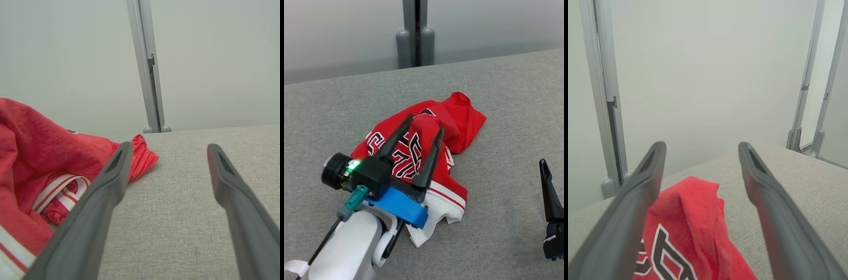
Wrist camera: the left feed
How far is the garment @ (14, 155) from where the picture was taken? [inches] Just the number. 7.2
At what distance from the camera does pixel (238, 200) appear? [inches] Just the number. 2.7
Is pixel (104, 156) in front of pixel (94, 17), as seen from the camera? yep
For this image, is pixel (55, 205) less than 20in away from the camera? yep
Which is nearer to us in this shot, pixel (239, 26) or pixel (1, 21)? pixel (239, 26)
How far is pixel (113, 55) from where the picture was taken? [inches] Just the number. 24.9
